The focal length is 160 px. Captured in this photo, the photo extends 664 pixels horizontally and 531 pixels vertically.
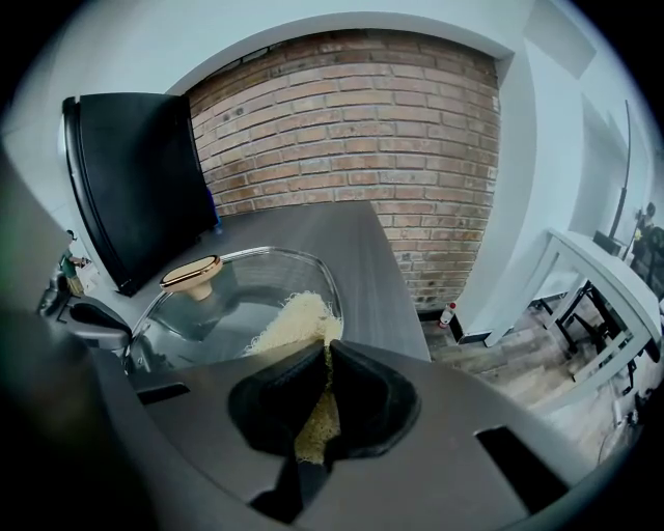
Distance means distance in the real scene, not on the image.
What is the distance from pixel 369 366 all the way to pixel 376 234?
273 millimetres

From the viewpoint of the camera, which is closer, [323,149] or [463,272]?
[323,149]

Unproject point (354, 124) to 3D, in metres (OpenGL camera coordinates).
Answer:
(0.091, 0.485, -0.451)

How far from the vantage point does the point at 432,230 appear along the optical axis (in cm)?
61.8

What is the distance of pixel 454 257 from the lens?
0.667 m

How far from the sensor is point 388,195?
0.572 meters

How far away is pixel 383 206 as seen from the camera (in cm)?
59.9

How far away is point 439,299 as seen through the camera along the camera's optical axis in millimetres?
818

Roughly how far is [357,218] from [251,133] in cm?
56.7

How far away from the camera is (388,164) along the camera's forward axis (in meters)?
0.509

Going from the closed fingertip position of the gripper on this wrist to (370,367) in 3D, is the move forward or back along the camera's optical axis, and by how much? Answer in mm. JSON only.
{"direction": "back", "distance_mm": 40}

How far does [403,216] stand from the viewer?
23.88 inches

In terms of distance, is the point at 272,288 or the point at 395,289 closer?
the point at 395,289

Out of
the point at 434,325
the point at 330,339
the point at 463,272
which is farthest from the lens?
the point at 434,325

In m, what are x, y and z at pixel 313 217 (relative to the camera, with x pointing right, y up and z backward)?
(-0.045, 0.131, -0.459)

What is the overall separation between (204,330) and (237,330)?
0.045 meters

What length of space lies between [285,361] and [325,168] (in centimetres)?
62.8

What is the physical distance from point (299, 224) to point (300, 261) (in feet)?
0.660

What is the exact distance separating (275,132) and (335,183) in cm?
31.4

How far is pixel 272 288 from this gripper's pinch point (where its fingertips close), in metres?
0.114

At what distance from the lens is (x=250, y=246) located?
12.99 inches

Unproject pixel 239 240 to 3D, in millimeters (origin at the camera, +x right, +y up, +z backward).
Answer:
(-236, 55, -378)

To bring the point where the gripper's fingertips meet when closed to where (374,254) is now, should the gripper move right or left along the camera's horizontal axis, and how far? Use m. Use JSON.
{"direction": "right", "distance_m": 0.079}

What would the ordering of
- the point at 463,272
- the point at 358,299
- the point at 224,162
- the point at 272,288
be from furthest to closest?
the point at 463,272, the point at 224,162, the point at 272,288, the point at 358,299

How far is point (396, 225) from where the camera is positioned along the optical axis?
24.88 inches

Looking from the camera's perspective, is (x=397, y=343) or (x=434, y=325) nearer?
(x=397, y=343)

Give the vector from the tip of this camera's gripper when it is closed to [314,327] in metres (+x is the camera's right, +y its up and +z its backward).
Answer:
(-0.003, 0.004, -0.003)
